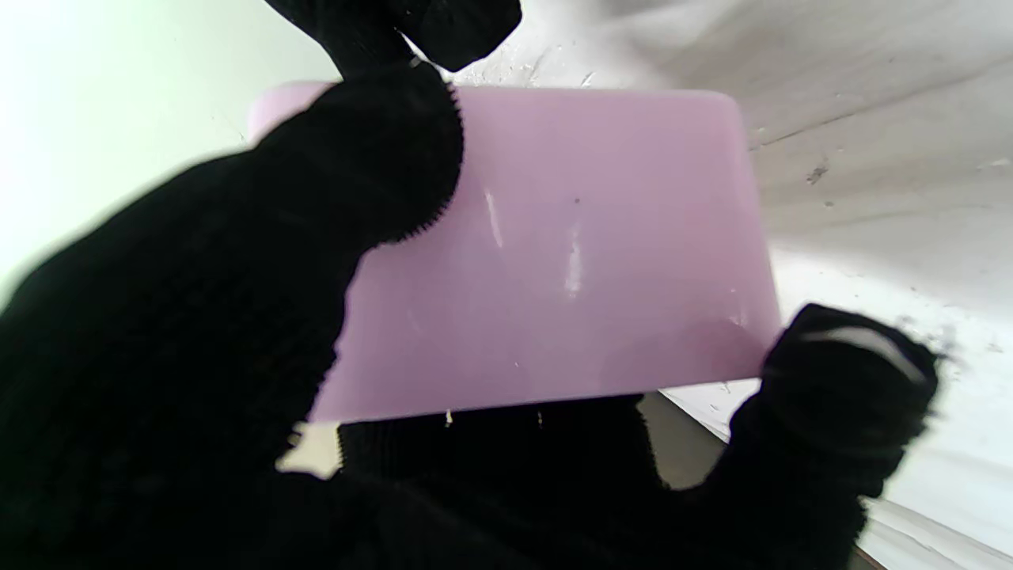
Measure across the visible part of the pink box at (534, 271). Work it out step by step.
Physical span ≈ 7.5 cm
Edges: (516, 88), (548, 401)
Apparent span = √((548 - 516)² + (401 - 88)²) = 315 px
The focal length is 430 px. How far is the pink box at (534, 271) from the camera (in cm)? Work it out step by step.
Distance from the camera = focal length × physical span / apparent span = 430 × 7.5 / 315 = 10.2 cm
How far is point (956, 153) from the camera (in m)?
0.123
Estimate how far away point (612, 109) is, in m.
0.106
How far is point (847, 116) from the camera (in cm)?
14.1
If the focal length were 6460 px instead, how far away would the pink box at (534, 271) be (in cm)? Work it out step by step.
Distance from the camera = focal length × physical span / apparent span = 6460 × 7.5 / 315 = 153.8 cm
